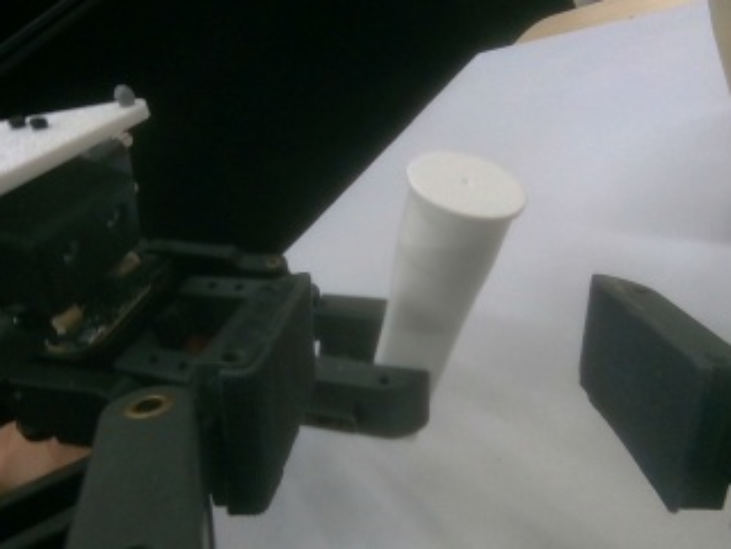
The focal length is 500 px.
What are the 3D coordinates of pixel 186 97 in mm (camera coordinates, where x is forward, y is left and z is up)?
(1090, 381, 379)

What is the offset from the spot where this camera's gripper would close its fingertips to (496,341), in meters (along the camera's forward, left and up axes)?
(0.133, -0.049, -0.025)

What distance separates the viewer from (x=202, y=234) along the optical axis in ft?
3.81

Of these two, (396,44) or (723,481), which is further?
(396,44)

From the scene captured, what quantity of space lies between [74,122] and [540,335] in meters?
0.20

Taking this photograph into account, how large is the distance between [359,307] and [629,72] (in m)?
0.30

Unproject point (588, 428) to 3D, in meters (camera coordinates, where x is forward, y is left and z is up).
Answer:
(0.185, -0.086, -0.060)

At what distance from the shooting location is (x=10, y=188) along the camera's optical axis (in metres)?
0.14

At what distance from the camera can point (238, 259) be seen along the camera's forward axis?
19.0cm

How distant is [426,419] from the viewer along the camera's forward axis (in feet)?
0.47

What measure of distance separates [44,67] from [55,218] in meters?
1.06

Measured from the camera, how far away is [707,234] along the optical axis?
0.688 ft

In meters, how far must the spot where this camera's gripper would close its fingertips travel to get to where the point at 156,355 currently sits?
0.09

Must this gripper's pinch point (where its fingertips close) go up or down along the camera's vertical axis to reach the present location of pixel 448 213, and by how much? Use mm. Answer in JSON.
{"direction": "up", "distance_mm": 21}

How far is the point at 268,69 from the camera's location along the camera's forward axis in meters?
1.15

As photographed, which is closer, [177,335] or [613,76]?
[177,335]

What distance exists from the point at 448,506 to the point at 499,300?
0.11 meters

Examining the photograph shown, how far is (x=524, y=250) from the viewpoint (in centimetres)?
28.0

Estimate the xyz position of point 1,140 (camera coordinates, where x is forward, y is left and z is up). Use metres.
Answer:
(0.152, 0.106, 0.039)

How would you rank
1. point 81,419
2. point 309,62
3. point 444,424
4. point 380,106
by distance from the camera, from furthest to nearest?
point 380,106 → point 309,62 → point 444,424 → point 81,419

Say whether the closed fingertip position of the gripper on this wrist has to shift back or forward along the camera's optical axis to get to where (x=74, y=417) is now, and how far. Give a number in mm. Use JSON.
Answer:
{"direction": "forward", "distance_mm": 34}

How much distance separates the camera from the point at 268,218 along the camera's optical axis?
3.973 ft

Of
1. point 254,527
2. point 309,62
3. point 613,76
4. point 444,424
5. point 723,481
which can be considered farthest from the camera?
point 309,62

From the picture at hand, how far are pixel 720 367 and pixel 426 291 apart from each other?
0.07 meters

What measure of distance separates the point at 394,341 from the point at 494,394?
0.345ft

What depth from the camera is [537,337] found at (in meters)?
0.23

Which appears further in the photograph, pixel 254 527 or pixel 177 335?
pixel 254 527
